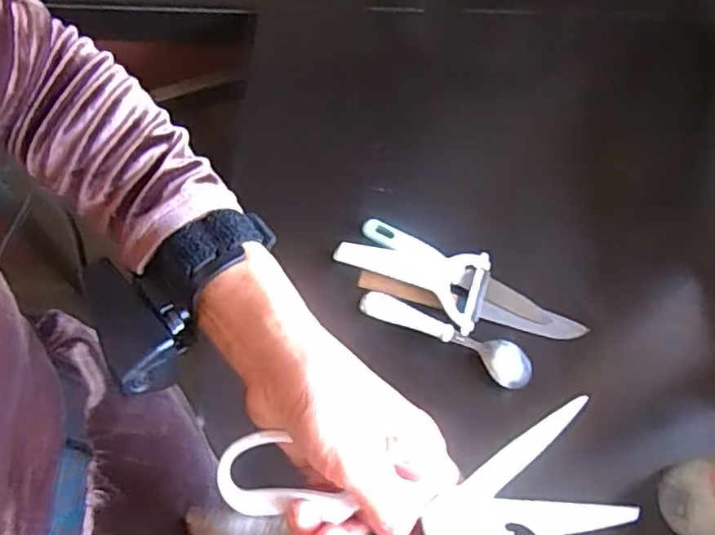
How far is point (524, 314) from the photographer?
0.568 m

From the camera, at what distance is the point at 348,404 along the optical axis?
0.954 ft

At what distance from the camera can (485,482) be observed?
312 millimetres

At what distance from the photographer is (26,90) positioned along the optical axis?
0.324 metres

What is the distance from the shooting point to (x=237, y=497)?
299mm

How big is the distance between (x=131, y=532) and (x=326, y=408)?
0.463 ft

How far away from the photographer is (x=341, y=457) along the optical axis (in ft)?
0.917

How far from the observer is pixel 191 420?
0.445 m

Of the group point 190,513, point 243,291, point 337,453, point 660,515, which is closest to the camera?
point 337,453

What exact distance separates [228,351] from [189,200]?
0.260ft

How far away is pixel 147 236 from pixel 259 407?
0.338ft

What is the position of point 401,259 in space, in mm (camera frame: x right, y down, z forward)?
(39, -7, 575)

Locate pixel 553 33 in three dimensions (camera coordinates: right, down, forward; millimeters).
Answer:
(234, -279, 773)

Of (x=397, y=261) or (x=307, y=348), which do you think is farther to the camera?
(x=397, y=261)

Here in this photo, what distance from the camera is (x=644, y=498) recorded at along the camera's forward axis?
0.525 m

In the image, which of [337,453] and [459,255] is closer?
[337,453]

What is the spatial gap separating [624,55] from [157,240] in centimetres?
63.1

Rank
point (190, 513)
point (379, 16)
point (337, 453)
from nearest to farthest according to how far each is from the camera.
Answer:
point (337, 453), point (190, 513), point (379, 16)

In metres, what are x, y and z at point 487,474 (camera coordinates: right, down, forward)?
(0.063, 0.100, 0.313)

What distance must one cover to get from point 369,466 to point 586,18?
0.665 m

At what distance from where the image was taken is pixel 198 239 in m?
0.315

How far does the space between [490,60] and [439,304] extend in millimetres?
386

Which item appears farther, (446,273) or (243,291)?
(446,273)
